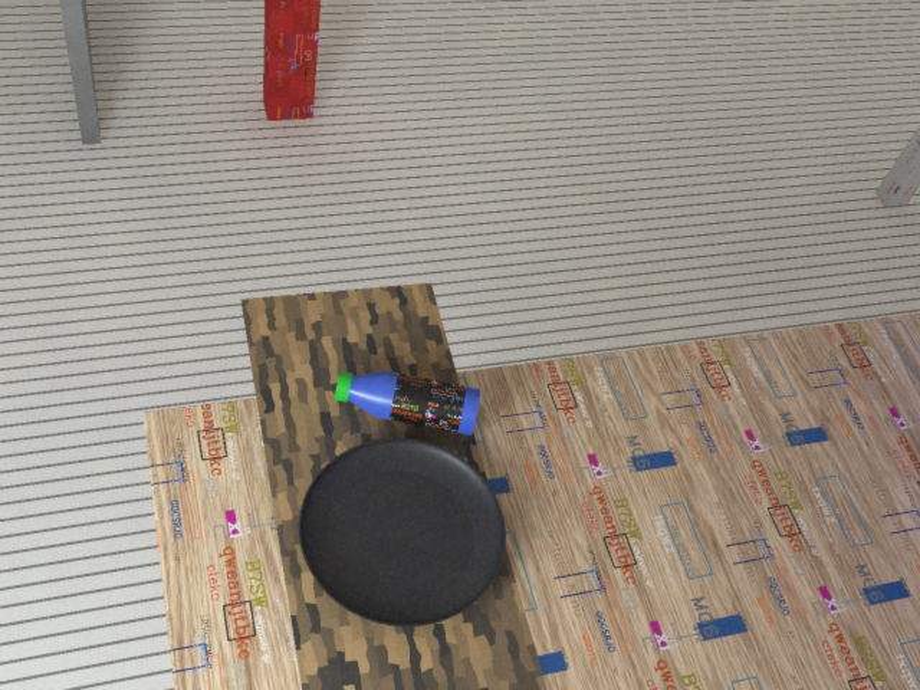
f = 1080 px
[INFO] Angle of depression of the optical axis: 52°
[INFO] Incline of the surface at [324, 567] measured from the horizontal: 24°
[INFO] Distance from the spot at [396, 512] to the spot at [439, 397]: 4.9 inches
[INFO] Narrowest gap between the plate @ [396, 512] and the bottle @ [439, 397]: 0.8 inches
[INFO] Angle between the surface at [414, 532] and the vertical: 90°
